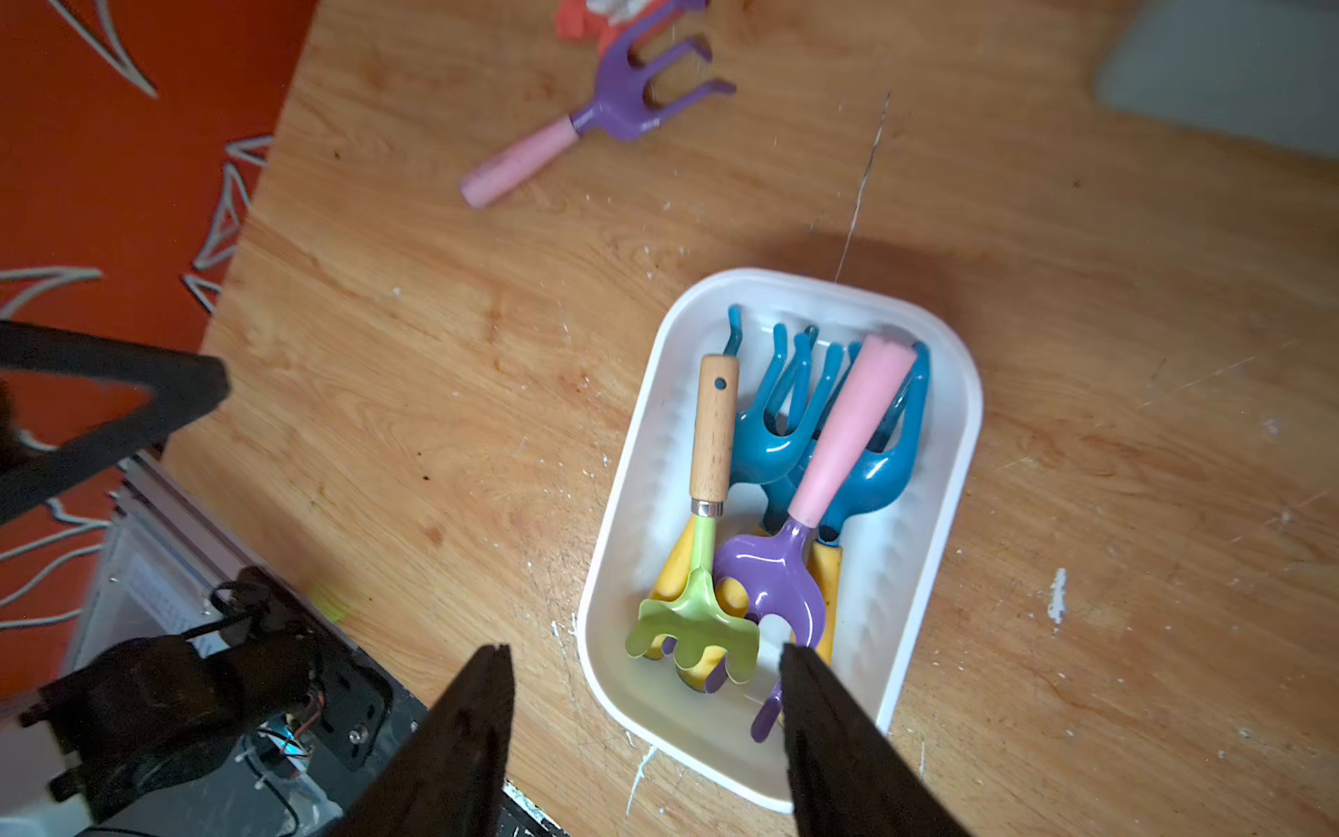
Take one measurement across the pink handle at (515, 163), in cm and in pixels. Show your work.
True size ≈ 9.9 cm
Opposite edges: (464, 197), (572, 127)
Size in the image = sqrt((572 - 464)^2 + (197 - 127)^2) = 129 px
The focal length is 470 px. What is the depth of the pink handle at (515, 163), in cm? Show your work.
Distance = focal length * true size / size in the image = 470 * 9.9 / 129 = 36.1 cm
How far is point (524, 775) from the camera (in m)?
0.35
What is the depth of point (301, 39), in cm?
48.7
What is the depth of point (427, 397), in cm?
39.5
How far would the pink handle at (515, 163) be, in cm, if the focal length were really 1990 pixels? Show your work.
Distance = focal length * true size / size in the image = 1990 * 9.9 / 129 = 152.7 cm
